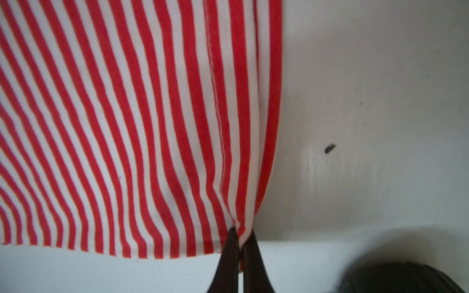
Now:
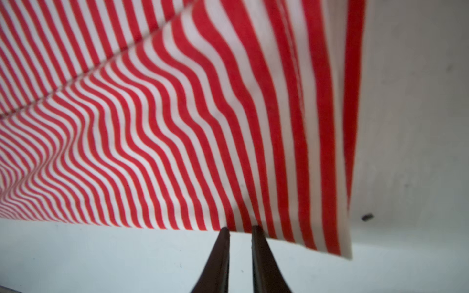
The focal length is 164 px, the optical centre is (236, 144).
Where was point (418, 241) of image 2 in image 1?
[377, 170]
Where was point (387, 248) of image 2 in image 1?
[350, 184]
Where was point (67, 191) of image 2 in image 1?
out of view
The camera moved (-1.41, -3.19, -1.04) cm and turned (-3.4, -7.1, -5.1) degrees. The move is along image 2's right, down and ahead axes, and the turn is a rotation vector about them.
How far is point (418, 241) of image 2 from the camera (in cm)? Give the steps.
Match in image 1: (377, 170)
Lens distortion: small, but non-square pixels can throw off triangulation
Estimated depth ≈ 8.3 cm
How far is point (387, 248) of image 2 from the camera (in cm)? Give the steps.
Match in image 1: (350, 184)
Lens distortion: small, but non-square pixels can throw off triangulation
Estimated depth ≈ 8.8 cm
